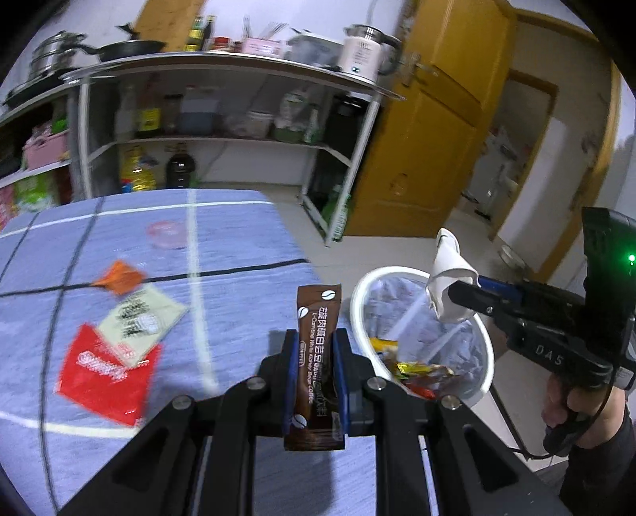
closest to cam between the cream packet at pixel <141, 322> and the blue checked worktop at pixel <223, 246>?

cream packet

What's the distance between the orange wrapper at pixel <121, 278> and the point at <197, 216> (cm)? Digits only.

15.3

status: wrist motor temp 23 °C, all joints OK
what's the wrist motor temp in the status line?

23 °C

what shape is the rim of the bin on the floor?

The bin's rim is round.

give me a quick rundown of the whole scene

A gripper holds a brown sachet over a blue cloth with dark and white lines, where a few other packets lie. To the right, a second gripper holds something white above a lined bin with wrappers in it. Behind are metal shelves of kitchen items and an open wooden door.

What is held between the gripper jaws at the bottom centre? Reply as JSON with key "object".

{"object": "brown coffee sachet"}

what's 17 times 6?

17 times 6 is 102.

